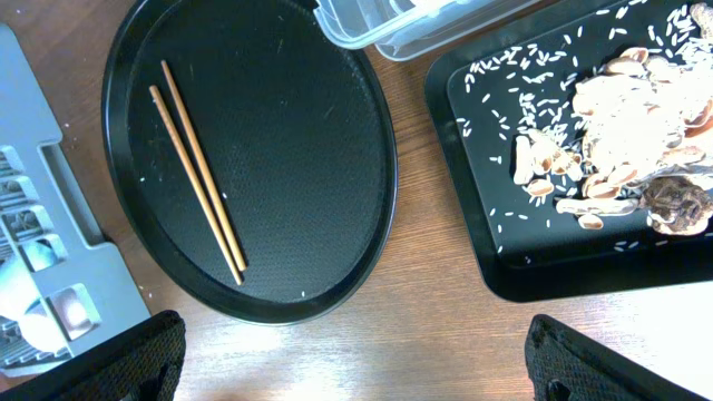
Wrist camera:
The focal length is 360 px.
In three-dimensional space, how far apart are the surface at (90, 55) and the surface at (48, 243)?
A. 52.9 centimeters B. 5.0 centimeters C. 11.0 centimeters D. 24.1 centimeters
D.
What's the length of the vector from the surface at (641, 97) to the surface at (45, 276)?
A. 16.9 centimeters B. 32.3 centimeters C. 61.7 centimeters
C.
How far into the scene is the surface at (195, 103), counting from the camera?
A. 112.4 centimeters B. 192.9 centimeters C. 38.1 centimeters D. 65.5 centimeters
C.
Give the depth of the surface at (45, 276) relative to the camera.
A. 69.2 centimeters B. 43.5 centimeters
B.
Work out how far the surface at (191, 36) is from the camera's viewpoint.
A. 4.2 centimeters B. 36.0 centimeters C. 17.6 centimeters D. 8.6 centimeters
B.
Distance from camera: which is greater, the surface at (90, 55) or the surface at (641, 97)?
A. the surface at (641, 97) B. the surface at (90, 55)
B.
Of the surface at (48, 243) and the surface at (510, 182), which lies nearer to the camera?
A. the surface at (48, 243) B. the surface at (510, 182)
B.
Tell me the distance between the surface at (510, 182) and the surface at (191, 36).
A. 63.5 centimeters B. 232.2 centimeters C. 33.2 centimeters D. 121.4 centimeters
C.
